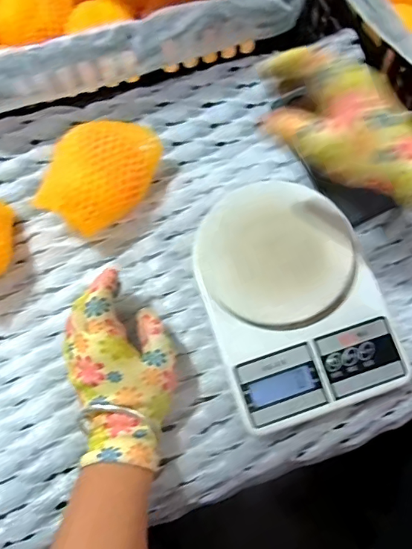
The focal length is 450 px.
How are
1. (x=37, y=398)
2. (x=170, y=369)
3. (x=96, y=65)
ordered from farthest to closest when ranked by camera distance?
(x=96, y=65), (x=37, y=398), (x=170, y=369)

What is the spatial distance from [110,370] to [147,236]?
0.495 feet

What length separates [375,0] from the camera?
0.470 metres

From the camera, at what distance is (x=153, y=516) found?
14.81 inches

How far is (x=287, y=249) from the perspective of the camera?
397mm

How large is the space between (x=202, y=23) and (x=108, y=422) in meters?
0.383

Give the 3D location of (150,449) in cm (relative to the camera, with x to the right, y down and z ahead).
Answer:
(-4.2, 13.5, 34.5)

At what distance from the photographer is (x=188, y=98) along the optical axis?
0.504 m

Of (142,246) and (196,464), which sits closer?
(196,464)

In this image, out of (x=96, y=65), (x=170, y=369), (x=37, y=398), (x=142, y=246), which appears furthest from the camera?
(x=96, y=65)

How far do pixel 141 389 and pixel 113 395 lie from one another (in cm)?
2.1

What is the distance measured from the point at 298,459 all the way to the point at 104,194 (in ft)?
0.937

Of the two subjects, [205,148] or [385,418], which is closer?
[385,418]

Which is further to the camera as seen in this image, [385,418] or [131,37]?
[131,37]

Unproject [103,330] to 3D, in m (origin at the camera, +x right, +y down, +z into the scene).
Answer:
(-0.077, 0.044, 0.354)

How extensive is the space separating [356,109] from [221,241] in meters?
0.155

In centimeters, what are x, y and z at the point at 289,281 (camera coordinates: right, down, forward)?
(7.3, 0.7, 39.0)

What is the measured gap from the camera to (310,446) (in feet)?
1.246

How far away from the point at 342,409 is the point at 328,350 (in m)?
0.053

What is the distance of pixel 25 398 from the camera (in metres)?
0.397

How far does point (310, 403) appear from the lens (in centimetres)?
37.1

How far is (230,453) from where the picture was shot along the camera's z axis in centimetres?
37.7

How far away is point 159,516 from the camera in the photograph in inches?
14.85
